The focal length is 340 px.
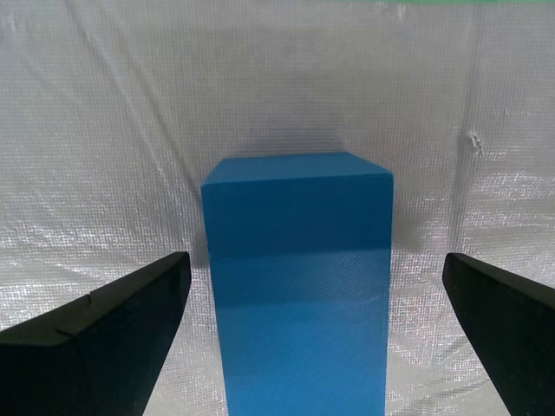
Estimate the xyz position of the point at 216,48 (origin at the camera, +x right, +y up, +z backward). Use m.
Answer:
(-0.019, 0.044, -0.092)

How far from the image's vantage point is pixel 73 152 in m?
0.098

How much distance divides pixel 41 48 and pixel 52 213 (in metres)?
0.046

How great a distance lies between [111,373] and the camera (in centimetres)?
6.7

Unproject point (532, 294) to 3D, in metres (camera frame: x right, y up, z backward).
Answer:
(0.055, -0.018, -0.074)

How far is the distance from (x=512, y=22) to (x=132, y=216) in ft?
0.410

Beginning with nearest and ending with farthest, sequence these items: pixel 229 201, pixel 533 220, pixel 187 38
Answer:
pixel 229 201, pixel 187 38, pixel 533 220

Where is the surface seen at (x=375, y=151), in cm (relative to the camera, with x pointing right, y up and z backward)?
(2.8, 1.8, -10.4)

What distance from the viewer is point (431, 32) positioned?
0.095 meters

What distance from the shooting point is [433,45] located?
9.6 centimetres

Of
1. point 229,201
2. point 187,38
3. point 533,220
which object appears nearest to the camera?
point 229,201

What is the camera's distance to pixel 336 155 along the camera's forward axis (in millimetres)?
97

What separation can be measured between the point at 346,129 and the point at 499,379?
76 millimetres

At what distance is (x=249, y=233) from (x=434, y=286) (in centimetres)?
8.1

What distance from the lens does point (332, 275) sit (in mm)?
74

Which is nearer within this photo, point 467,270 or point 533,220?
point 467,270

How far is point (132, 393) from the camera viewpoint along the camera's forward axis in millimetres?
74

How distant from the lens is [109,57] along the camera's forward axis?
0.300ft

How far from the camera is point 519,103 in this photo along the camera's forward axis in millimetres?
103

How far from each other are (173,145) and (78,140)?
0.088 ft

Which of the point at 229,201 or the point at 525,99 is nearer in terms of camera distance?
the point at 229,201
